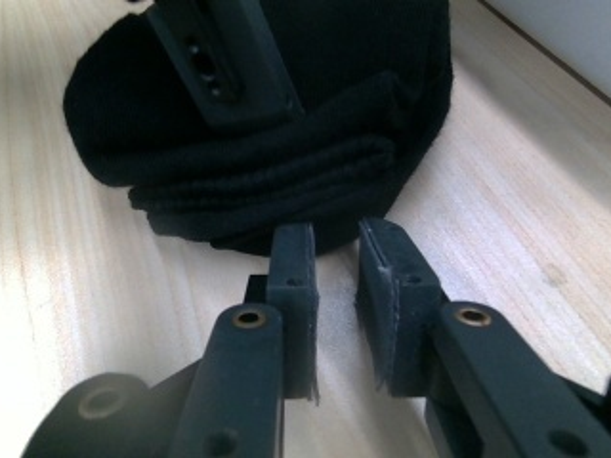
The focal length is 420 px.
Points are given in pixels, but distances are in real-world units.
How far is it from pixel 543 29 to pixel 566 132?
0.04 metres

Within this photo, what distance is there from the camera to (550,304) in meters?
0.10

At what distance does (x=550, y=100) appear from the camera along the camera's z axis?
0.448 feet

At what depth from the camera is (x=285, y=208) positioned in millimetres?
101

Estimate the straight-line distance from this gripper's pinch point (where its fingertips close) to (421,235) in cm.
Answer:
2.7

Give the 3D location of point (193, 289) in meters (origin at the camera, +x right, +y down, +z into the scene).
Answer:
(-0.032, 0.017, 0.118)

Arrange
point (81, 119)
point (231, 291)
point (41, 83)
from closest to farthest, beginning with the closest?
point (81, 119) < point (231, 291) < point (41, 83)

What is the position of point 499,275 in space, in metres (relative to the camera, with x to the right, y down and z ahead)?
(0.051, 0.012, 0.110)

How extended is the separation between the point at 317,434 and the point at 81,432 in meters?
0.06

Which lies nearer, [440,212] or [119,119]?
[119,119]

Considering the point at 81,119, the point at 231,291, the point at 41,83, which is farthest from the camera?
the point at 41,83

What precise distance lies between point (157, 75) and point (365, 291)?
6.7 centimetres

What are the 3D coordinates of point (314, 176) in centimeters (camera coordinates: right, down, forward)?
(0.2, -1.3, 10.2)

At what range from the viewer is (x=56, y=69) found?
6.94 inches

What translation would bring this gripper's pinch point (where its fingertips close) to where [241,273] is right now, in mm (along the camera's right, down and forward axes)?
(-25, 4, 6)

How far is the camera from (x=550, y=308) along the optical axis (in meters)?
0.10

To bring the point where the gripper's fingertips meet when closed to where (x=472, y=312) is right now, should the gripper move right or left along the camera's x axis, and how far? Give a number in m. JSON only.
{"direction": "right", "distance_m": 0.020}

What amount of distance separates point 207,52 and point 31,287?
0.295 feet

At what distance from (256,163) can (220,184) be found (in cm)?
1.1

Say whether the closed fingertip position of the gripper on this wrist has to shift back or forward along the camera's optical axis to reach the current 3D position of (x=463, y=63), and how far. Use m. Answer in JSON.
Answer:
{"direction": "forward", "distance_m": 0.037}

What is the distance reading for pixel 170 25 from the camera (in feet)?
0.29

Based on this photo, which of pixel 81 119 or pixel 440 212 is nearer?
pixel 81 119

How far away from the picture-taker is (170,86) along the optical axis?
0.10 meters

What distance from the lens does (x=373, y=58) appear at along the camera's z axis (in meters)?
0.10

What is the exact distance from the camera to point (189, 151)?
0.11m

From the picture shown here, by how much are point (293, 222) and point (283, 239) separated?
0.050 feet
